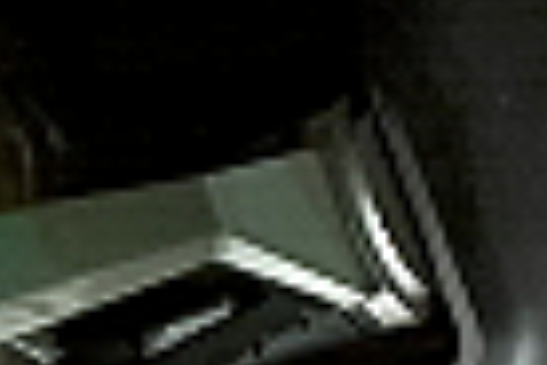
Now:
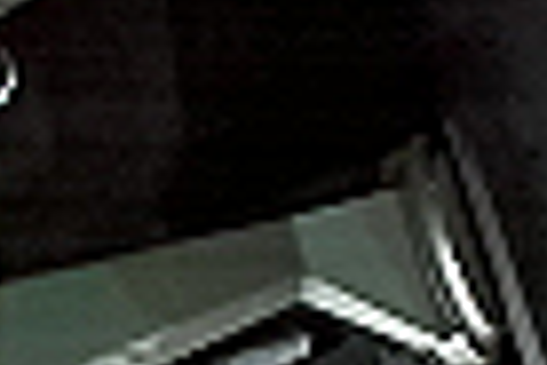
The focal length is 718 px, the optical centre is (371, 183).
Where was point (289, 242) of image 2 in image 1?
[202, 202]
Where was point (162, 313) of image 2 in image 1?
[67, 265]
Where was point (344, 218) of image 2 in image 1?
[257, 178]
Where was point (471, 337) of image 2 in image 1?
[401, 295]
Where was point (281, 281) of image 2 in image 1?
[194, 241]
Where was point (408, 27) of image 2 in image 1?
out of view
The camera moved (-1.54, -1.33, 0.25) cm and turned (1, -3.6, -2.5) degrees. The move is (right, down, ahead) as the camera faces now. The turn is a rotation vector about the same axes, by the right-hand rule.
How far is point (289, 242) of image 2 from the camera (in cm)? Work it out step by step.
Same point in image 1: (202, 202)
Lens distortion: small
With the camera's turn undone = (202, 202) rotated by (-1, 3.6, 2.5) degrees = (248, 208)
Parallax in x = 248 - 289 = -41 px
Pixels from centre = 248 - 371 = -123 px
Depth = (focal length · move right - pixels from centre · move ahead) / parallax = (718 · (-1.54) - (-123) · 0.25) / (-41) = (-1105.72 - (-30.75)) / (-41) = -1074.97 / (-41) = 26.2 cm
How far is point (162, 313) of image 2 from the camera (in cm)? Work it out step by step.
Same point in image 1: (67, 265)
Lens distortion: small
With the camera's turn undone = (67, 265) rotated by (-1, 3.6, 2.5) degrees = (115, 263)
Parallax in y = 263 - 313 = -50 px
Pixels from centre = 263 - 183 = 80 px
Depth = (focal length · move down - pixels from centre · move ahead) / parallax = (718 · (-1.33) - 80 · 0.25) / (-50) = (-954.94 - 20) / (-50) = -974.94 / (-50) = 19.5 cm
